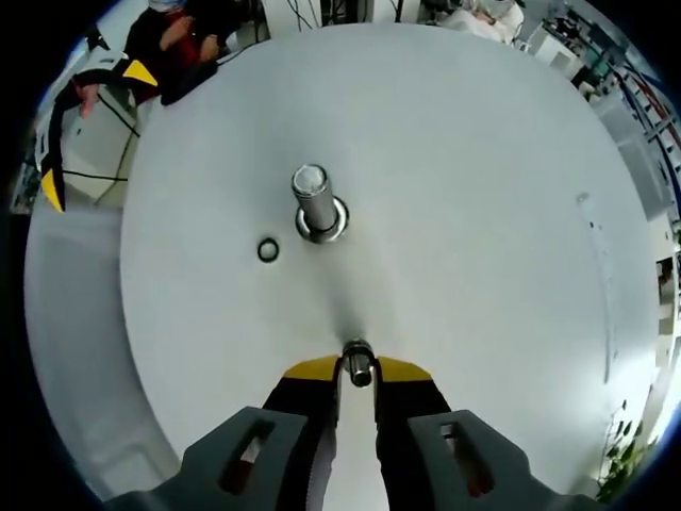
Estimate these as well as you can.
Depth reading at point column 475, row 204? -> 16.7cm
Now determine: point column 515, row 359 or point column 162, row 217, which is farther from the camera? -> point column 162, row 217
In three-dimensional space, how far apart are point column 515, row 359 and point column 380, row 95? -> 28.8cm
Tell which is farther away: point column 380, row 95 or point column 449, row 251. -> point column 380, row 95
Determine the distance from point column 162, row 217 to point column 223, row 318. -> 13.1cm
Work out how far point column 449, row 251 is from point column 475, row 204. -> 5.2cm
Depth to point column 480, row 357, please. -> 14.5cm
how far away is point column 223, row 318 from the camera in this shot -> 15.2cm
